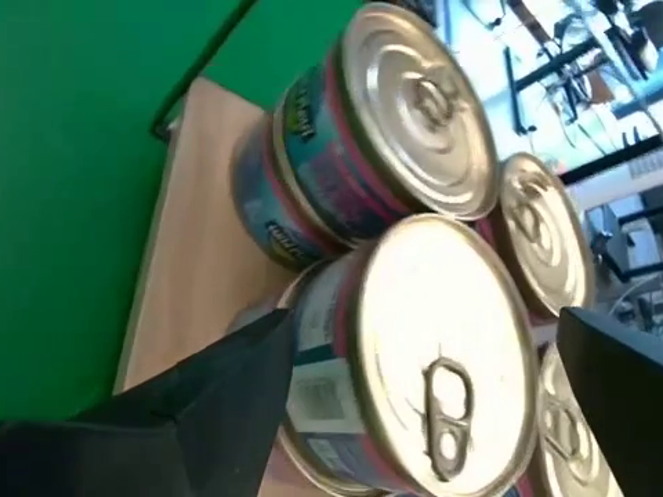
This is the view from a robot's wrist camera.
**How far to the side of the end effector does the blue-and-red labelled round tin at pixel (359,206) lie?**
Left 2.1cm

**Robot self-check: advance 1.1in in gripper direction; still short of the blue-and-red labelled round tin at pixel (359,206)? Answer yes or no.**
Yes

